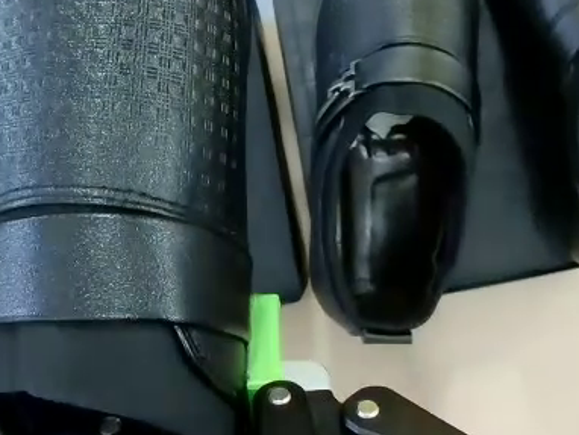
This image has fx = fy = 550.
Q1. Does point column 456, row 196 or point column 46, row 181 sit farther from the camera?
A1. point column 456, row 196

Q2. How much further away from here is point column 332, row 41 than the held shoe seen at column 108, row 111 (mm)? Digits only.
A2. 175

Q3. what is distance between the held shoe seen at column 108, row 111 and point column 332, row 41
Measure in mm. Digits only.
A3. 198

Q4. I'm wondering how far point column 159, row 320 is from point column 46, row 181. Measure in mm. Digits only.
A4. 34

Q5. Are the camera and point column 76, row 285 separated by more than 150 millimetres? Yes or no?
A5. No

